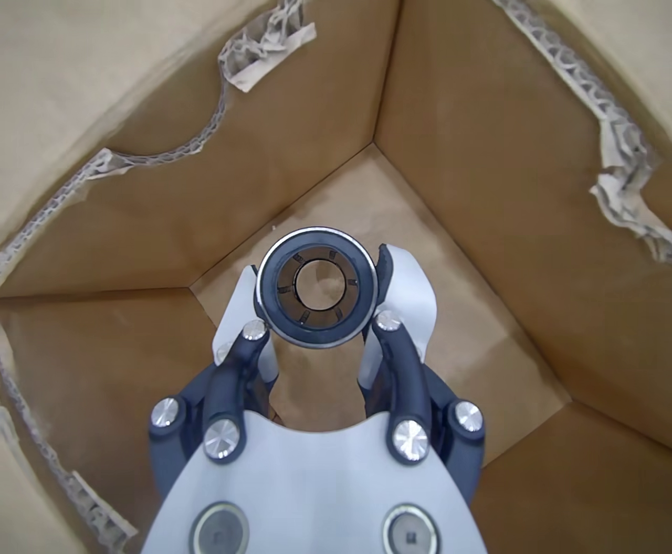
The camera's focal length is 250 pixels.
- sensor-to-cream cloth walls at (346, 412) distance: No cream cloth walls visible.
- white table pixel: White table not found.
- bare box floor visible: Yes.
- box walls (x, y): (499, 131)
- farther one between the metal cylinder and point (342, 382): Point (342, 382).
